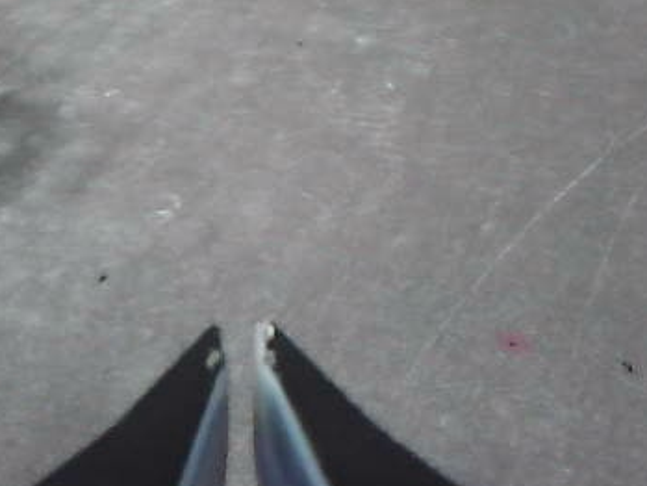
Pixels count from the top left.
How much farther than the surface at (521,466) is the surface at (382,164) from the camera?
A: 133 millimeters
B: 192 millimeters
A

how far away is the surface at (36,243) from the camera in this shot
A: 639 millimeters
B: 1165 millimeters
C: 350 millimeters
C

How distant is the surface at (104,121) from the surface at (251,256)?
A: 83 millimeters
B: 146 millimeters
B

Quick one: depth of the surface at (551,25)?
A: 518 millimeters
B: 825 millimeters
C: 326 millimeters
A

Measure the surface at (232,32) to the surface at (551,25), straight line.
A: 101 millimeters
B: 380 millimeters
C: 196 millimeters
C

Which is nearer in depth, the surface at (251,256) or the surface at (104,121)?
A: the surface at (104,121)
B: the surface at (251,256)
B

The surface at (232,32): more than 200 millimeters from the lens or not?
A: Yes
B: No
A

